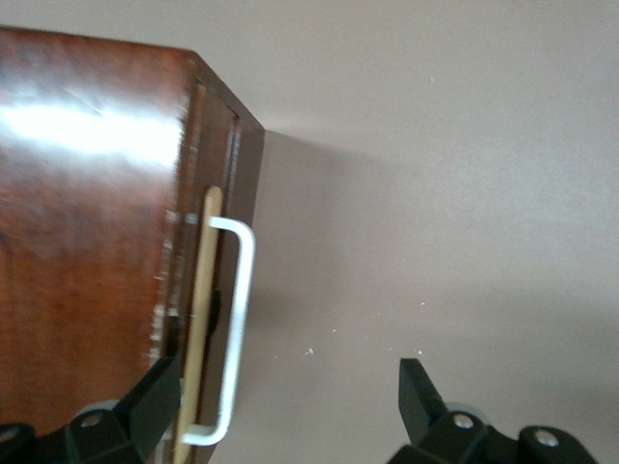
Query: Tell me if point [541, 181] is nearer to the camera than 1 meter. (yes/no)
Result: yes
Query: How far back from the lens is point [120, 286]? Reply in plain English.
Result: Close to 0.208 meters.
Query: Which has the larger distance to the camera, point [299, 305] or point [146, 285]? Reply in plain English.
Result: Point [299, 305], by depth.
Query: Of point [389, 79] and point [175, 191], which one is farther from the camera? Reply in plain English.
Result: Point [389, 79], I'd say.
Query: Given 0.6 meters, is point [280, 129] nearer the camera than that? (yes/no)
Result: yes
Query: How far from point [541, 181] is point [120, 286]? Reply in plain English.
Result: Looks like 0.401 meters.
